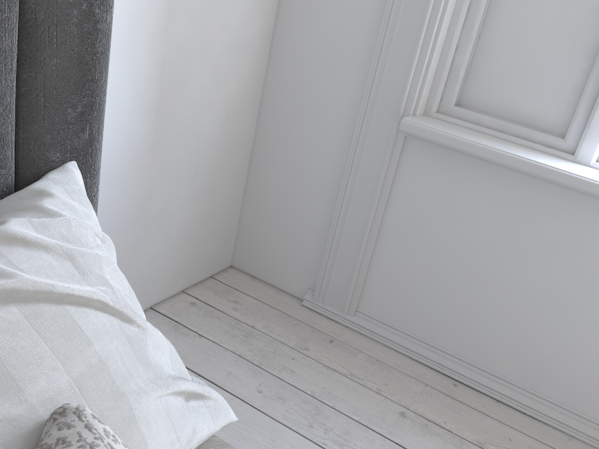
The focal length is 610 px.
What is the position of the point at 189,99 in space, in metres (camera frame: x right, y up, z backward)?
(-0.35, 0.39, -1.94)

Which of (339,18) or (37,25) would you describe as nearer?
(37,25)

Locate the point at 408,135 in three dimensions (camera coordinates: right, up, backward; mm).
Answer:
(356, 290, -2012)

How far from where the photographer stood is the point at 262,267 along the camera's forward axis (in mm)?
2497

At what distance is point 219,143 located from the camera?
2170 mm

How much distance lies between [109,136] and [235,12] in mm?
608

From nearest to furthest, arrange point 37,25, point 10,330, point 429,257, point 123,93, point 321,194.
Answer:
point 10,330, point 37,25, point 123,93, point 429,257, point 321,194

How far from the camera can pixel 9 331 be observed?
0.68 metres

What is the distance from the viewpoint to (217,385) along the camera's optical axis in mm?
1860

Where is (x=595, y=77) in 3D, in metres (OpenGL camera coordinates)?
(0.87, 0.43, -1.82)

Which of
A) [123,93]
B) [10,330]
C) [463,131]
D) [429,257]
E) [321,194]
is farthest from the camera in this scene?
[321,194]

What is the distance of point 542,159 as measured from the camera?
5.98 ft

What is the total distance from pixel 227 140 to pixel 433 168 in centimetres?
73

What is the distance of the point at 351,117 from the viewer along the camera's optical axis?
2.14 metres

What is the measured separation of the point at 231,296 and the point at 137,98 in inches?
35.4

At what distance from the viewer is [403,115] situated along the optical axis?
2029 millimetres

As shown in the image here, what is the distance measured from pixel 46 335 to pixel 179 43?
1282 millimetres

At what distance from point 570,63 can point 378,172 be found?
0.68m

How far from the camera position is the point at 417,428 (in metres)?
1.86

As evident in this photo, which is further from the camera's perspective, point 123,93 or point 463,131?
point 463,131

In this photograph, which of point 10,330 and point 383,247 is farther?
point 383,247

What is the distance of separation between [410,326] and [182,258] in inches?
34.1

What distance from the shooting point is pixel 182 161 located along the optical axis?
203 cm
